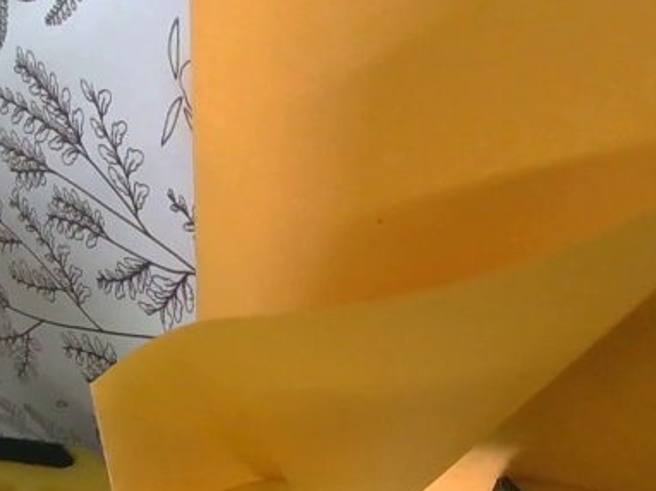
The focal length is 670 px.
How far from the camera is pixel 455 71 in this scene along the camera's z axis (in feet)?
0.238

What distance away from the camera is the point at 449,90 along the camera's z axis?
0.074m

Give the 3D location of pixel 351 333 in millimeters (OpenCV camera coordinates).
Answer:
(3, 11, 83)

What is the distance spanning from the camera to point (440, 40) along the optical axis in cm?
7.3

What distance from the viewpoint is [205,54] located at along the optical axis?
3.60 inches

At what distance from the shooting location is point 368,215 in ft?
0.282

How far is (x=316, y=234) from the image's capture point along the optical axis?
9.2 cm

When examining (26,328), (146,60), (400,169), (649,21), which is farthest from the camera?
(26,328)

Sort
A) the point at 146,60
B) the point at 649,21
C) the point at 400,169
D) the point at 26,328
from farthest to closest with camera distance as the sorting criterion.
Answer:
the point at 26,328, the point at 146,60, the point at 400,169, the point at 649,21

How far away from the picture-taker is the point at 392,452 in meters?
0.090

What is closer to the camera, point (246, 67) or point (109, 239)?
point (246, 67)

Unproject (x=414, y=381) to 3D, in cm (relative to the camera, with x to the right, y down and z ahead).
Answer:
(1.1, 1.7, 8.1)

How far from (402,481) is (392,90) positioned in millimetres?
53

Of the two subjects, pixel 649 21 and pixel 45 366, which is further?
pixel 45 366

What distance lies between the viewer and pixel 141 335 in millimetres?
128

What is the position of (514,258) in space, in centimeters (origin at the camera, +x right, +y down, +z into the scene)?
(2.1, 0.1, 7.5)

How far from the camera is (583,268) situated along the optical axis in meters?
0.069

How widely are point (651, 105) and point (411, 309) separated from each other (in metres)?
0.034

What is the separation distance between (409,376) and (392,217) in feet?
0.065

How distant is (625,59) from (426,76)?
22 millimetres

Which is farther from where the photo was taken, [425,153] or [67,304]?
[67,304]

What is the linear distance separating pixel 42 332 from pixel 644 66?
0.438 feet

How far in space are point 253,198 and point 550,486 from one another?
0.056m
